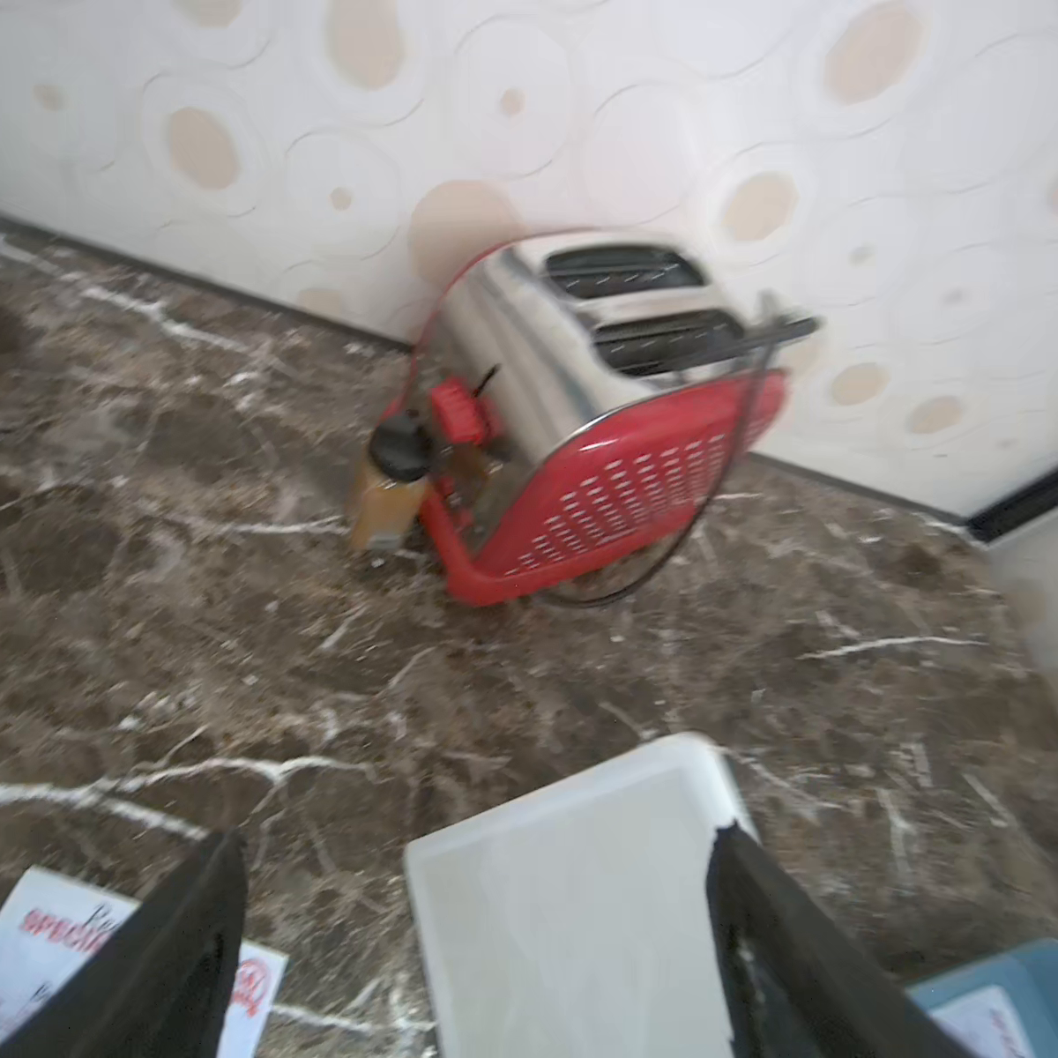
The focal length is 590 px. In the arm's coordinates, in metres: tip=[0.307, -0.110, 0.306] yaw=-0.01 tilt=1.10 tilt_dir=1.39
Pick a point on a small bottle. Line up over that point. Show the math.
Small bottle: pixel (390, 487)
Where the gripper would land: (298, 936)
Offset right in the image ~ 0.013 m
Offset up in the image ~ 0.229 m
Image right, in the arm's axes = (cos(yaw), sin(yaw)) = (cos(-0.01), sin(-0.01)) = (1.000, -0.010)
Image up, in the arm's axes = (-sin(yaw), cos(yaw)) = (0.010, 1.000)
Move = offset right * image right + offset up * image up = 0.013 * (1.000, -0.010) + 0.229 * (0.010, 1.000) = (0.015, 0.229) m
Goal = tip + move = (0.307, -0.110) + (0.015, 0.229) = (0.322, 0.119) m
Length of the move = sqrt(0.015**2 + 0.229**2) = 0.229 m
Already lined up (within 0.02 m)? 0.229 >= 0.02, so no
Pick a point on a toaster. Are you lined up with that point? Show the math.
Toaster: pixel (578, 387)
Where the gripper would land: (298, 936)
Offset right in the image ~ 0.101 m
Offset up in the image ~ 0.247 m
Image right, in the arm's axes = (cos(yaw), sin(yaw)) = (cos(-0.01), sin(-0.01)) = (1.000, -0.010)
Image up, in the arm's axes = (-sin(yaw), cos(yaw)) = (0.010, 1.000)
Move = offset right * image right + offset up * image up = 0.101 * (1.000, -0.010) + 0.247 * (0.010, 1.000) = (0.103, 0.246) m
Goal = tip + move = (0.307, -0.110) + (0.103, 0.246) = (0.410, 0.136) m
Length of the move = sqrt(0.103**2 + 0.246**2) = 0.267 m
Lined up (within 0.02 m)? 0.267 >= 0.02, so no
